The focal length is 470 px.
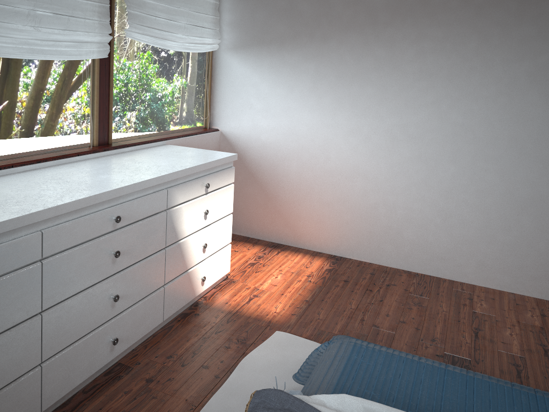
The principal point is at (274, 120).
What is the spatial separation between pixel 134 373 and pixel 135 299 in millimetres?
327

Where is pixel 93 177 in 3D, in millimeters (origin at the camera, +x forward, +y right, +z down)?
(2303, -894, 277)

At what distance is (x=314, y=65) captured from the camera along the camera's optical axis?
12.3ft

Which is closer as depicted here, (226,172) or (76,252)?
(76,252)

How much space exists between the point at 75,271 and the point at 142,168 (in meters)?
0.72

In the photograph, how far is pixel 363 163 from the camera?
12.0 feet

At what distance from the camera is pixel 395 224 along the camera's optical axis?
358 cm

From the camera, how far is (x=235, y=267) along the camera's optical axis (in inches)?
136

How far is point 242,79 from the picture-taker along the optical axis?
402 cm

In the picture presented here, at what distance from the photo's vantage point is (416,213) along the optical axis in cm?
351

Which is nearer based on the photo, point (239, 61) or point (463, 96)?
point (463, 96)

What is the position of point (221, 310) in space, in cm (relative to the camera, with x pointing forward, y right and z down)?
(282, -32, 114)

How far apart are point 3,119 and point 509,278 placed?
3.35 metres

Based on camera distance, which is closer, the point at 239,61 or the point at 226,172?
the point at 226,172

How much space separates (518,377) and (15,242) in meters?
2.39

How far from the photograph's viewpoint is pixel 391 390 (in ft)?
5.65

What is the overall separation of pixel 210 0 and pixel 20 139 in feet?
6.42

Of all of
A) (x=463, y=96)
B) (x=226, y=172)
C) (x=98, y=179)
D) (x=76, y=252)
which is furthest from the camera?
(x=463, y=96)

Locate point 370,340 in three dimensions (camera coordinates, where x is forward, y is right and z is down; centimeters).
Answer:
(258, 53, 121)

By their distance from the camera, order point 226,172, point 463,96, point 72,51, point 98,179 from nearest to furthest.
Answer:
point 98,179, point 72,51, point 226,172, point 463,96

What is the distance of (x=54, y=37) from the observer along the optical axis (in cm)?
246

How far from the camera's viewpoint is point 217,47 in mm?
4007

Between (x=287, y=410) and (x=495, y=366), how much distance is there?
1523 mm
